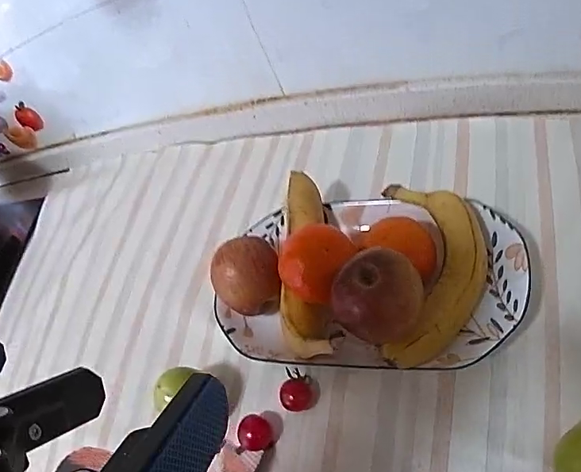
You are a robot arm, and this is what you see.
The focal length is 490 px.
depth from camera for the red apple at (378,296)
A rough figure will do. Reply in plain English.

In this image, the depth of the red apple at (378,296) is roughly 0.31 m.

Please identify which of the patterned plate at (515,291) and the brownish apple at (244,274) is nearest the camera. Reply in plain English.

Out of the patterned plate at (515,291) and the brownish apple at (244,274), closest to the camera is the patterned plate.

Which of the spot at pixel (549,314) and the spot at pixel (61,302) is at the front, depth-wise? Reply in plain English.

Of the spot at pixel (549,314) and the spot at pixel (61,302), the lower depth value goes to the spot at pixel (549,314).

